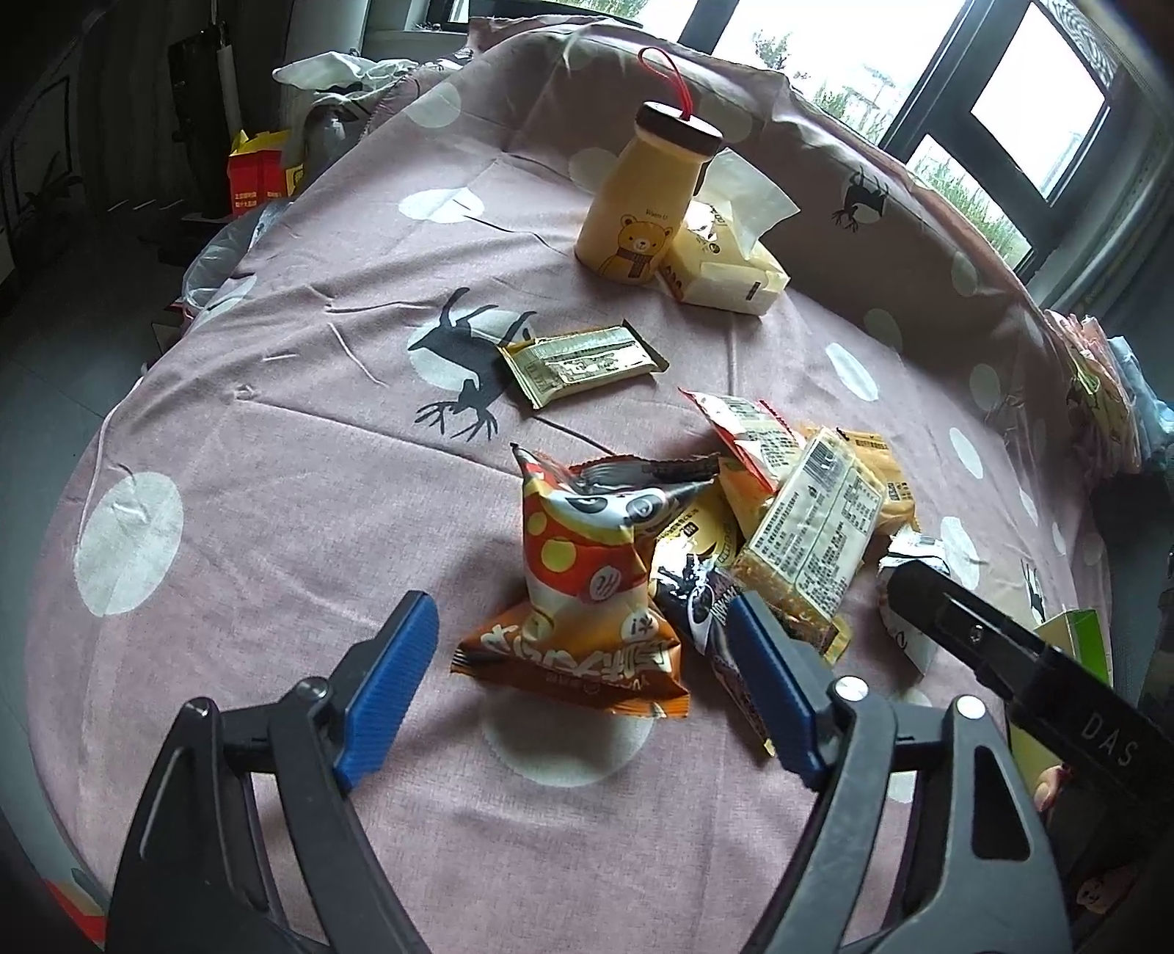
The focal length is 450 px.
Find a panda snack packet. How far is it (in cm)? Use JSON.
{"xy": [588, 637], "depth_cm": 12.9}
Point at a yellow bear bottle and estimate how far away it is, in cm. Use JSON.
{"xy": [633, 220], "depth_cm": 27.4}
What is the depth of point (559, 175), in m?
0.383
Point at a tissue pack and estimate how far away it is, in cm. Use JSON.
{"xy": [706, 269], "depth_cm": 30.0}
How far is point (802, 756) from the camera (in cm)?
6.3
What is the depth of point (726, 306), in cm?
33.3
